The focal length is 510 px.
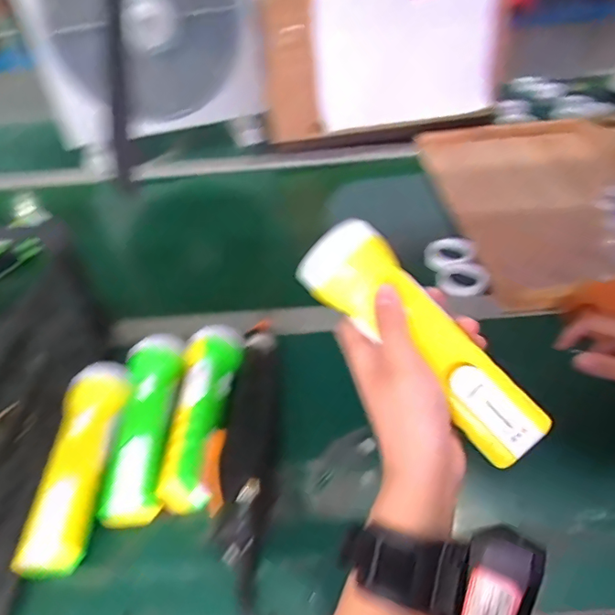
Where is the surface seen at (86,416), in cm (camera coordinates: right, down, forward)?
(-19.6, 9.7, 45.3)

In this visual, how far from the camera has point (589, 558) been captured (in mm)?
389

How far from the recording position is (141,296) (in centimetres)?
121.3

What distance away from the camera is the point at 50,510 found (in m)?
0.391

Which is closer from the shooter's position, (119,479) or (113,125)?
(119,479)

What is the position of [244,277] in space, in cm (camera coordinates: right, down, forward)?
(-13.8, -6.6, 113.0)

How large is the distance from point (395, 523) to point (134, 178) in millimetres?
978

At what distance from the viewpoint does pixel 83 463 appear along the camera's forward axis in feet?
1.405

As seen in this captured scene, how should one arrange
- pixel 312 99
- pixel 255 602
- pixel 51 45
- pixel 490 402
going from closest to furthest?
pixel 490 402, pixel 255 602, pixel 312 99, pixel 51 45

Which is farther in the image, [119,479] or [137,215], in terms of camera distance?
[137,215]

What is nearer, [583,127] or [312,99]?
[312,99]

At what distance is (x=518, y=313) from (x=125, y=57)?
864 millimetres

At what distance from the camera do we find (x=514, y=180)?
1012 millimetres

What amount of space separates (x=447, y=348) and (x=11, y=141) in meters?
1.444

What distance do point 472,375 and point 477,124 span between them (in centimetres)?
86.2

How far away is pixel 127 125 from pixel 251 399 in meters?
0.810

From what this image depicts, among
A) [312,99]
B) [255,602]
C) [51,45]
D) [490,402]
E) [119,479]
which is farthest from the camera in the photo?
[51,45]

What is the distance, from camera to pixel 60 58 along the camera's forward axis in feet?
3.290

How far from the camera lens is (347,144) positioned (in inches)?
39.03

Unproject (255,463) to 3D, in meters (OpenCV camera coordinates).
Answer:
(-0.045, 0.135, 0.444)

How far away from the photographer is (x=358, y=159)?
0.980 metres

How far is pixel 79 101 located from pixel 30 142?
15.95 inches

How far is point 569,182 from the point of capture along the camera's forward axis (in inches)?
39.45
